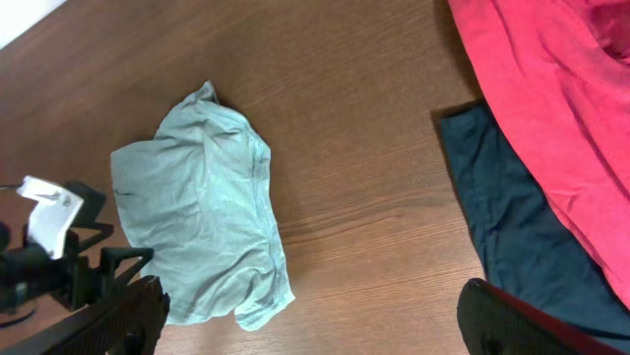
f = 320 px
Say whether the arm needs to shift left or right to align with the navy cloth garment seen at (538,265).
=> Right
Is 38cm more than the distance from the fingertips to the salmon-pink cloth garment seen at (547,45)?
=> Yes
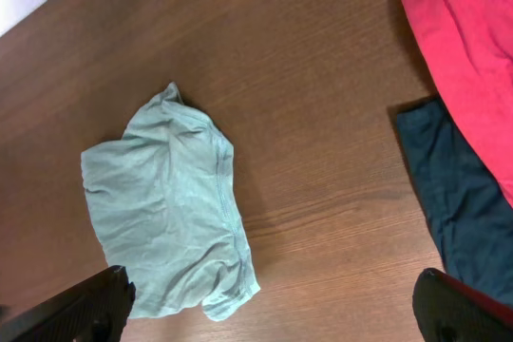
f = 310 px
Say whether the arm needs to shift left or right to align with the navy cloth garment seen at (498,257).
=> Right
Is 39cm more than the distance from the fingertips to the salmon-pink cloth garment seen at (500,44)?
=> Yes
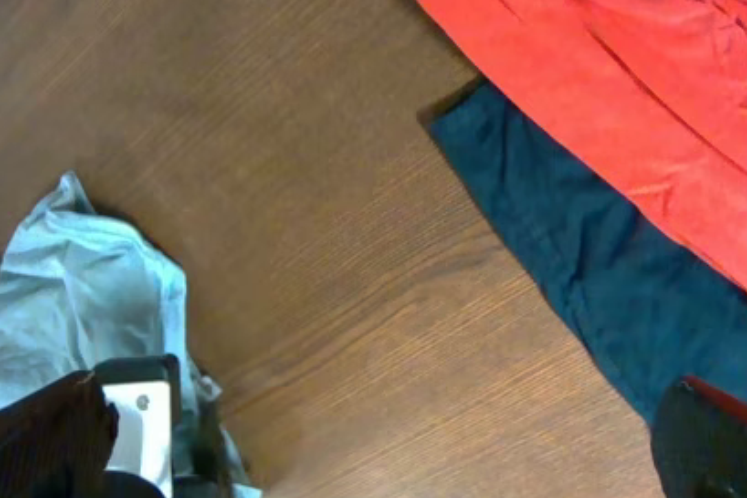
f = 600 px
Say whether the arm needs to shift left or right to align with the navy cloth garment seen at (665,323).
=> Right
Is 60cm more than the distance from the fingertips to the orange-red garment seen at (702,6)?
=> Yes
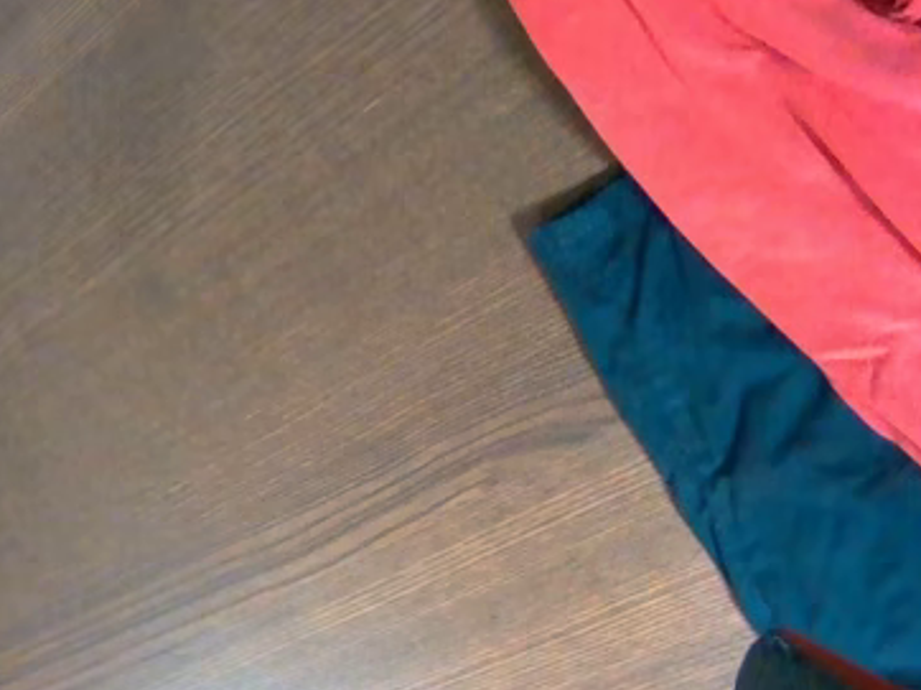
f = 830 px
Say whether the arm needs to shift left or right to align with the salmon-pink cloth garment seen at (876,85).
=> Right
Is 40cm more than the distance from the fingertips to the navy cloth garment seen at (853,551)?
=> Yes
